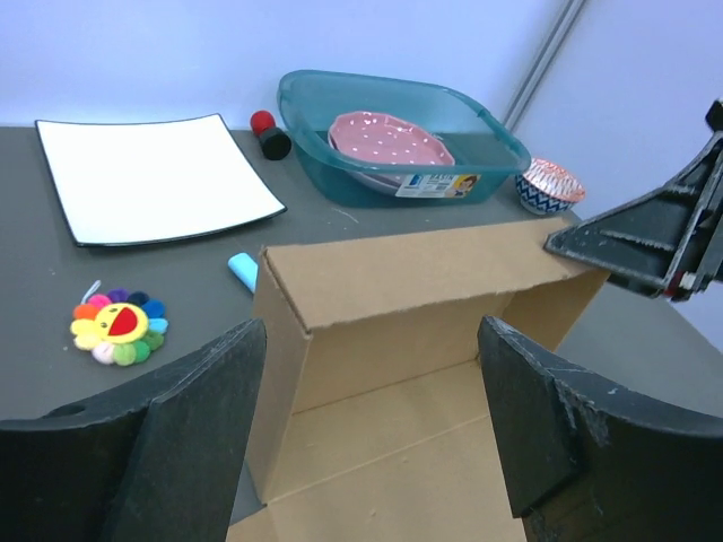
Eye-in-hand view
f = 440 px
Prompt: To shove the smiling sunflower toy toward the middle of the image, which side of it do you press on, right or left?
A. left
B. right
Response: A. left

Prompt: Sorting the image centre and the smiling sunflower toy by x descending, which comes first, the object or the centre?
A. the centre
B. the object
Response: A. the centre

